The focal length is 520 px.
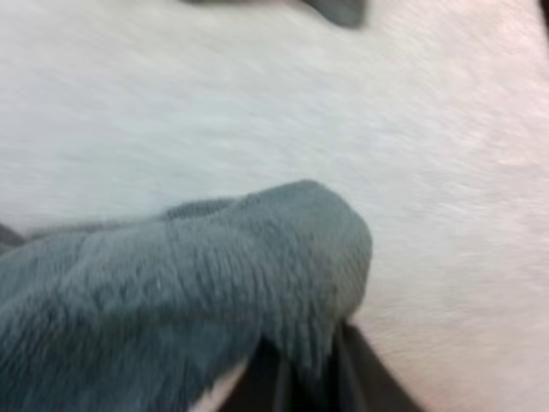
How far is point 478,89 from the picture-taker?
0.422m

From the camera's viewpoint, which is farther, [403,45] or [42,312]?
[403,45]

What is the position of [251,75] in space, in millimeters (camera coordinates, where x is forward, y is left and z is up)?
(411, 23, 109)

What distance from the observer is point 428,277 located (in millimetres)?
363

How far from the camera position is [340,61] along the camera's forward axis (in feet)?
1.386

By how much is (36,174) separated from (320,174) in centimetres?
20.2

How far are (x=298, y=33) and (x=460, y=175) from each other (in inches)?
6.79

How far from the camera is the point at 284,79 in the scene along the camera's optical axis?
412mm

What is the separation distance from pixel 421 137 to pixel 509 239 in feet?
0.322

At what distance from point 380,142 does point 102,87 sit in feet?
0.704

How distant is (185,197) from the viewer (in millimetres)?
374

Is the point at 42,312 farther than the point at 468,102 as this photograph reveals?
No

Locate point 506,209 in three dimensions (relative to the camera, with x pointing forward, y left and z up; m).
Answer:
(0.385, -0.165, 0.003)

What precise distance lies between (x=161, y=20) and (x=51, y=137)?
0.129m

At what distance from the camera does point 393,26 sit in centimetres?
44.0

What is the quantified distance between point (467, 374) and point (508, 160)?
165mm

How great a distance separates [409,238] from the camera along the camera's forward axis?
1.223 feet

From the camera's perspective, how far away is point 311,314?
4.02 inches

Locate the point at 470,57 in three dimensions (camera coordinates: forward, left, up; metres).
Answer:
(0.434, -0.156, 0.129)

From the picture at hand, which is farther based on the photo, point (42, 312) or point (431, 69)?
point (431, 69)

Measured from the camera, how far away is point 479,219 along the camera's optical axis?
0.381 m
